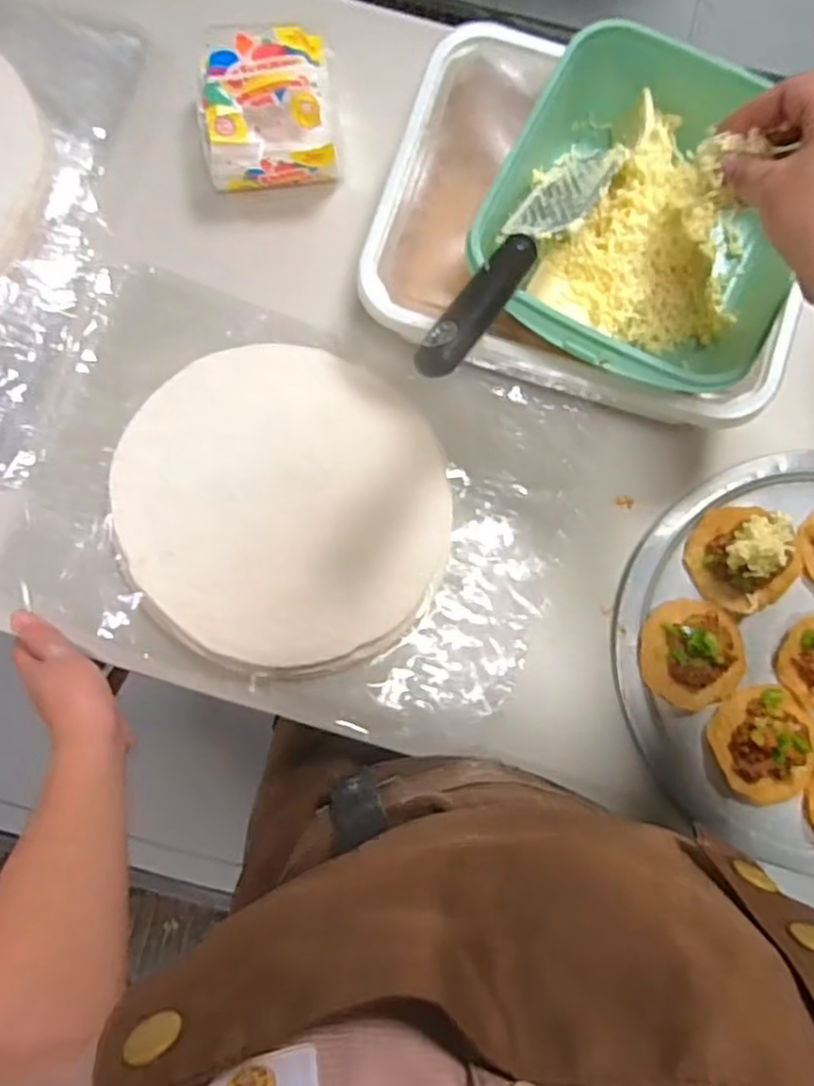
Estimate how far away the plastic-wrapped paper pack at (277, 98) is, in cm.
56.9
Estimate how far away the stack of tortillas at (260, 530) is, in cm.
54.3
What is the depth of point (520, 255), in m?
0.413
